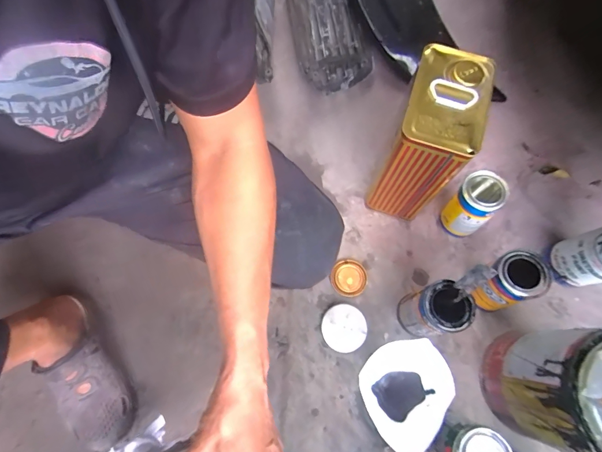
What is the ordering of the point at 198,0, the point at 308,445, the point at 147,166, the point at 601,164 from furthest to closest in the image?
1. the point at 601,164
2. the point at 308,445
3. the point at 147,166
4. the point at 198,0

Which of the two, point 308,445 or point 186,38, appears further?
point 308,445

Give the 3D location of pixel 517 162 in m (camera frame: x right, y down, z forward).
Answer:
(0.461, -0.136, 0.731)

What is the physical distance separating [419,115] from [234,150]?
0.864ft

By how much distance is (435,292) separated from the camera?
1.625 feet

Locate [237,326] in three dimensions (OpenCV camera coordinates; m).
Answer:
(-0.060, 0.095, 0.324)

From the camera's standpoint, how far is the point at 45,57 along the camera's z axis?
0.645 feet

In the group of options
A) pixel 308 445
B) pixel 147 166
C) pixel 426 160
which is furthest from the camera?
pixel 308 445

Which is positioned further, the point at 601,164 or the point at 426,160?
the point at 601,164

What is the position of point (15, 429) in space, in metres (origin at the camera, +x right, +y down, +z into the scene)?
(-0.472, 0.336, 0.566)

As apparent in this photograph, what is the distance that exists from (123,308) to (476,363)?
0.630 meters

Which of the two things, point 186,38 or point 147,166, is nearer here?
point 186,38

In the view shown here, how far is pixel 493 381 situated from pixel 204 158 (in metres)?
0.538

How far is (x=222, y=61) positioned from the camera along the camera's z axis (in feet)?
0.874

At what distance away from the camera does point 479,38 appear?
910mm

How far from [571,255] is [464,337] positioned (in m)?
0.219

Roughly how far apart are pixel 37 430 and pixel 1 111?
586 mm

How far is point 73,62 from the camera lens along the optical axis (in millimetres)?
208

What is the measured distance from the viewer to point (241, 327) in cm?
32.4

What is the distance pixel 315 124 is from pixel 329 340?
17.38 inches

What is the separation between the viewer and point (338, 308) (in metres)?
0.595

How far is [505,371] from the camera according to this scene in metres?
0.497

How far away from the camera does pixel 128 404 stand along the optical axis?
0.545 metres
